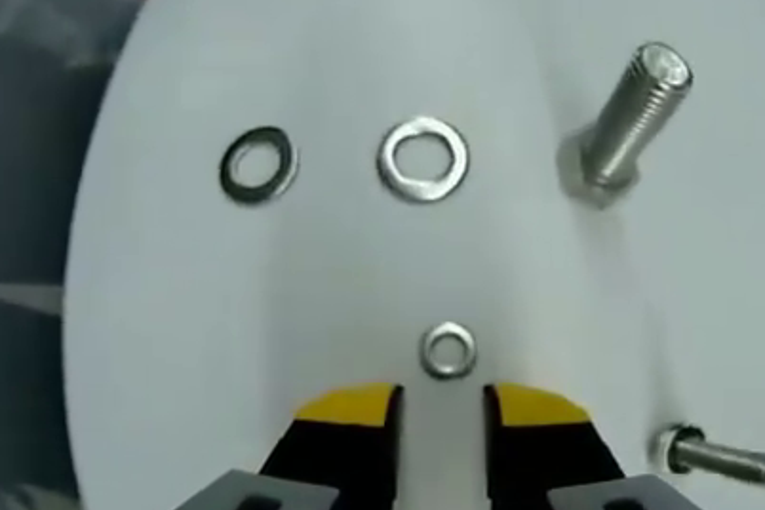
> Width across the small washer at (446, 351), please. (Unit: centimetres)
1.9 cm
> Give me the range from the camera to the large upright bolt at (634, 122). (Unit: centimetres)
10.4 cm
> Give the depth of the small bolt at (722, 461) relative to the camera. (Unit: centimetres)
7.9 cm
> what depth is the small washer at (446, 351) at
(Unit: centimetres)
12.6 cm
